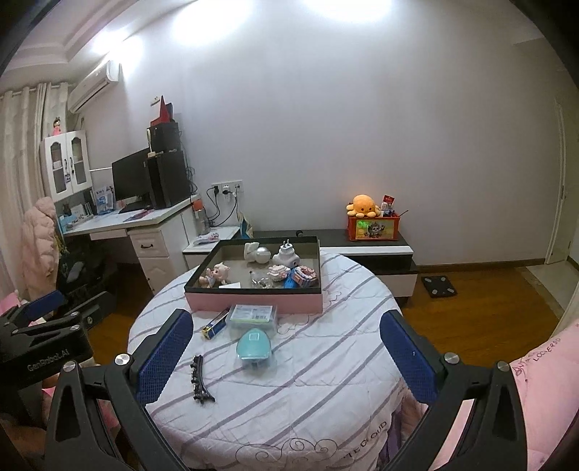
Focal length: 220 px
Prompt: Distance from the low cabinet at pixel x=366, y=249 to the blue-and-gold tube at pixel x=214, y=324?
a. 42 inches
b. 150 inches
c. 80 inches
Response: a. 42 inches

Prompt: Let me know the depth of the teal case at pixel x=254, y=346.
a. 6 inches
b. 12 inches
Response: b. 12 inches

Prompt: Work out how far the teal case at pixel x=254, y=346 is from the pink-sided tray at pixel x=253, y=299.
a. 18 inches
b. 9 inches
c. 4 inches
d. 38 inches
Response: c. 4 inches

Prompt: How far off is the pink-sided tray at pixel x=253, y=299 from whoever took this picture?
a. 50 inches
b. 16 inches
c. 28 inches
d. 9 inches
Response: b. 16 inches

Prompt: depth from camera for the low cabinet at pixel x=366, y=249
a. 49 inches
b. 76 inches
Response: a. 49 inches

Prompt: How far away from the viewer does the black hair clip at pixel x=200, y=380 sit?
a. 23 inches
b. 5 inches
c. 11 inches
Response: c. 11 inches

